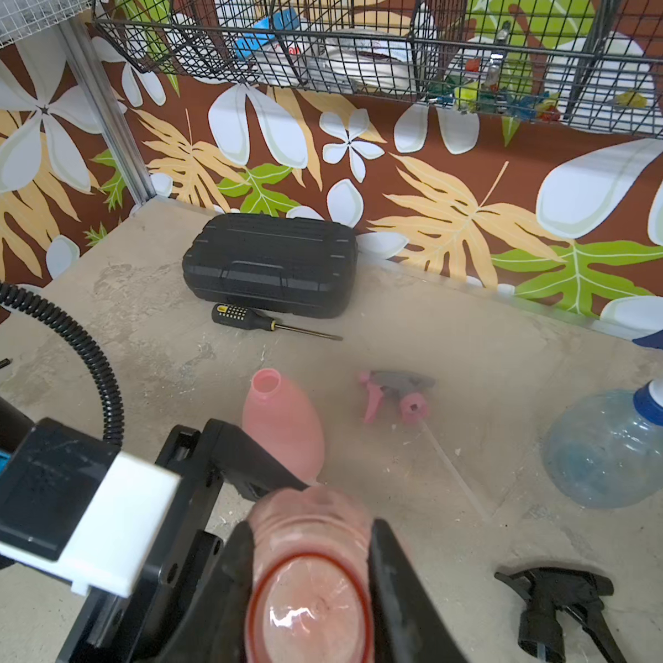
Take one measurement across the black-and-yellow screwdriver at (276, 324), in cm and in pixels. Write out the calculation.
Real size ≈ 18.8 cm
Opposite edges: (211, 312), (341, 337)
Apparent size = √((341 - 211)² + (337 - 312)²) = 132 px
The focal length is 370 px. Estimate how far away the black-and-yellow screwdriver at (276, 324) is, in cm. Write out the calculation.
Depth = focal length × real size / apparent size = 370 × 18.8 / 132 = 52.7 cm
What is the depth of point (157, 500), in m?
0.11
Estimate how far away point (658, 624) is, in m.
0.31
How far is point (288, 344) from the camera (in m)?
0.52
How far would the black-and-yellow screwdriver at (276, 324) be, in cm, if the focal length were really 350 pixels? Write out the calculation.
Depth = focal length × real size / apparent size = 350 × 18.8 / 132 = 49.8 cm
